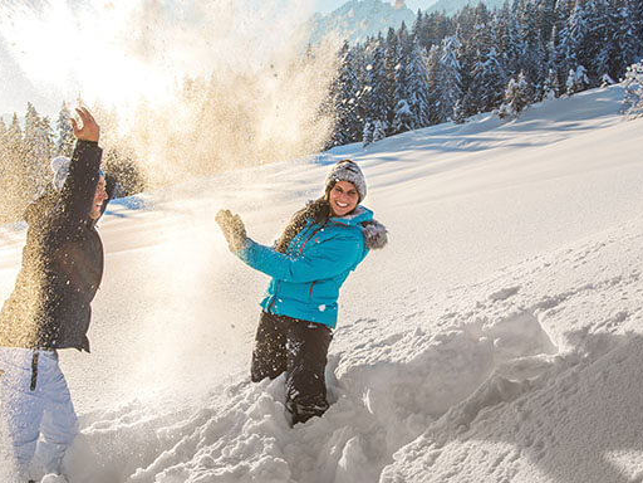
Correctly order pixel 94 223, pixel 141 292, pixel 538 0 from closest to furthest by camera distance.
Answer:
pixel 94 223 < pixel 141 292 < pixel 538 0

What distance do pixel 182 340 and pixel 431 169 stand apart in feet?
33.1

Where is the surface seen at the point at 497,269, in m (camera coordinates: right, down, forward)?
(1.28, 0.21, 3.70)

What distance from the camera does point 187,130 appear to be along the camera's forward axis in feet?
64.1

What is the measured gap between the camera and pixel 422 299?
360 cm

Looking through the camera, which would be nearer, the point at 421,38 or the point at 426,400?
the point at 426,400

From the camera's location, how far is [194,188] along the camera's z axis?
1882 cm

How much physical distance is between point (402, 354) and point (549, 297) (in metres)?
0.74

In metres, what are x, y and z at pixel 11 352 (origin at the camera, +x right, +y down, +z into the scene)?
(-1.38, 0.49, 2.20)

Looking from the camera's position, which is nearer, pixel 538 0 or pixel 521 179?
pixel 521 179

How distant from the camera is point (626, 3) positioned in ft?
133

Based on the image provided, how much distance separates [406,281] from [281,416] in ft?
7.45

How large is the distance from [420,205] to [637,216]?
3.61 meters

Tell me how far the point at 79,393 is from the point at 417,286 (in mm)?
2562

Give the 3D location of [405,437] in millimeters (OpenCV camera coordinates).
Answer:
(314, 737, 1907)

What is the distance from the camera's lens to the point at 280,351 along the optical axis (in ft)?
8.65

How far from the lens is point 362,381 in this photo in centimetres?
229

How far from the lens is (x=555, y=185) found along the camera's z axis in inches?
238

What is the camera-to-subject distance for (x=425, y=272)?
4.35 metres

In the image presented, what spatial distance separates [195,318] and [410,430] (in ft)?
9.07

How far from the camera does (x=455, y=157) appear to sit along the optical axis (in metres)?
14.6

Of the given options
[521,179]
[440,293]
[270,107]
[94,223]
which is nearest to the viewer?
[94,223]

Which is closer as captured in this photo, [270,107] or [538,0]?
[270,107]
